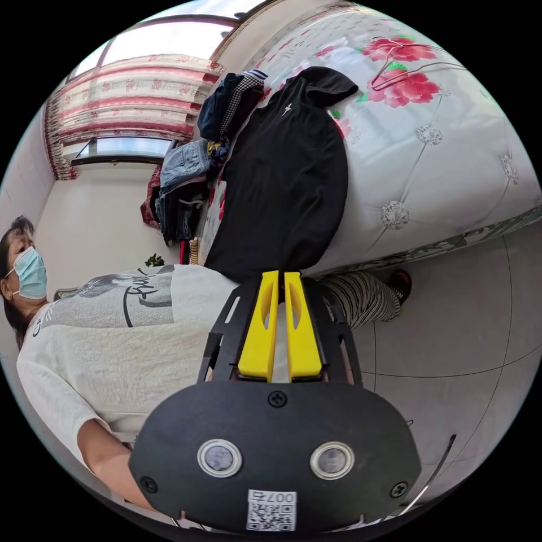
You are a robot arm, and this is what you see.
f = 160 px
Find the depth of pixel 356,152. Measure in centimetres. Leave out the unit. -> 16.6
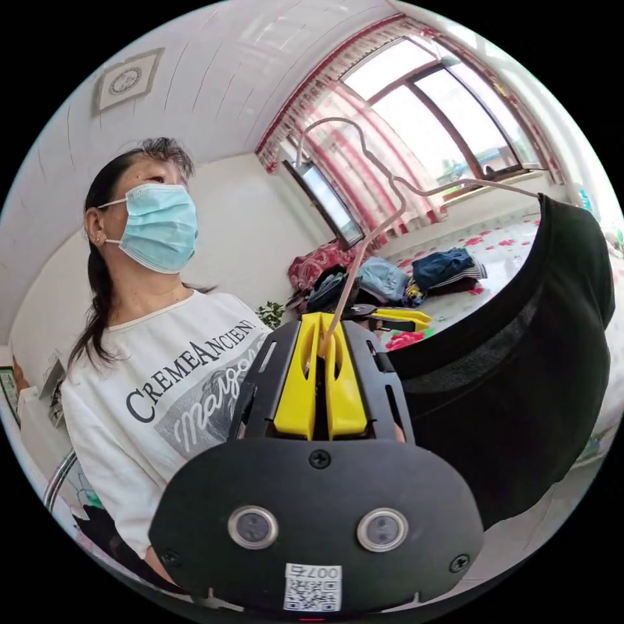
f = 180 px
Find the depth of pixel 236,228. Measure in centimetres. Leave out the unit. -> 188.7
